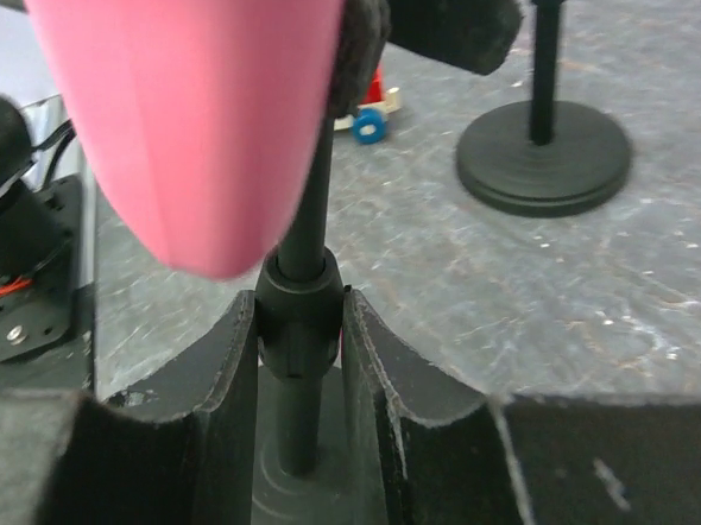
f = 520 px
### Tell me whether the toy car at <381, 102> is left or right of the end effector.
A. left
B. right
B. right

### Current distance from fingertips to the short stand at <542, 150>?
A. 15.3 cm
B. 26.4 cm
B. 26.4 cm

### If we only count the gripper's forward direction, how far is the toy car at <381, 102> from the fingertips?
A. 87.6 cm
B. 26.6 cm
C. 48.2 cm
B. 26.6 cm

